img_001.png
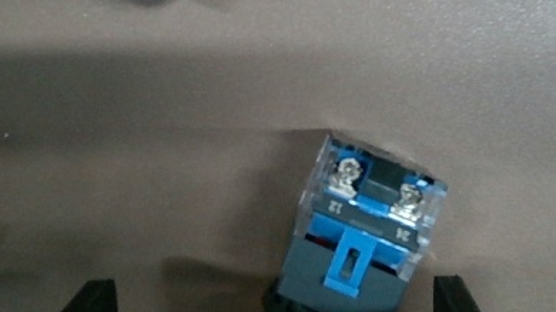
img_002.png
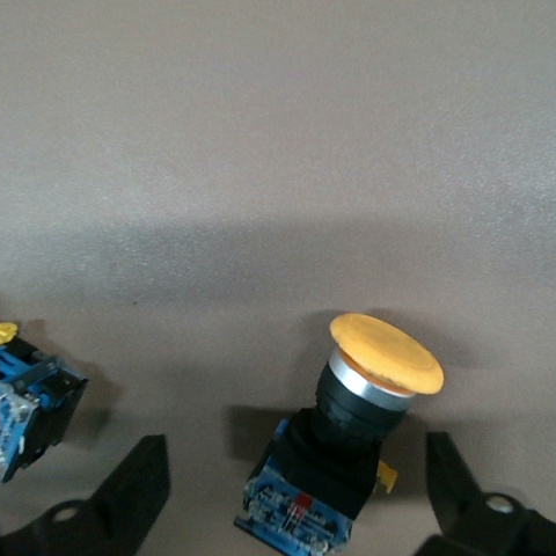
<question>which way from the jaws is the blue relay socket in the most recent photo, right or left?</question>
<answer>left</answer>
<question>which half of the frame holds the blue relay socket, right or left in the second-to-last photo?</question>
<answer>right</answer>
